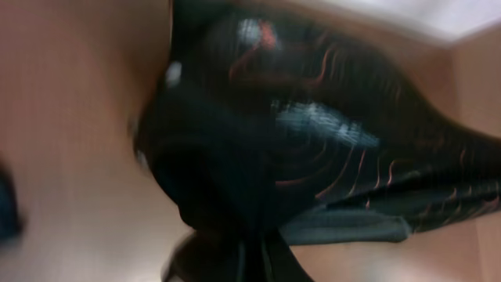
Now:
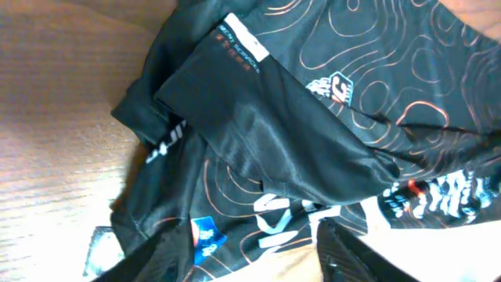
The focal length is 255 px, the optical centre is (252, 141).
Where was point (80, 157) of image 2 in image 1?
[139, 206]
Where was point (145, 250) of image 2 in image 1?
on the gripper
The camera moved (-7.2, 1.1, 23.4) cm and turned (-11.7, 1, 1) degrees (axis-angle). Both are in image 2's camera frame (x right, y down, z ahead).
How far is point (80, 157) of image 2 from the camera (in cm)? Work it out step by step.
In image 1: (139, 206)
Lens distortion: small
Without the rotation = (139, 206) rotated by (11.7, -1, -1) degrees = (138, 155)
Disparity in x = 138 − 80 = 58 px
Pixels from centre = 138 − 252 = -114 px
Depth = (focal length × move right − pixels from centre × move ahead) / disparity = (255 × (-7.2) − (-114) × 23.4) / 58 = (-1836 − (-2667.6)) / 58 = 831.6 / 58 = 14.3 cm
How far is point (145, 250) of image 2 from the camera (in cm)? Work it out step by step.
In image 1: it moves with the camera, so can't triangulate
Depth by eye ≈ 6.8 cm
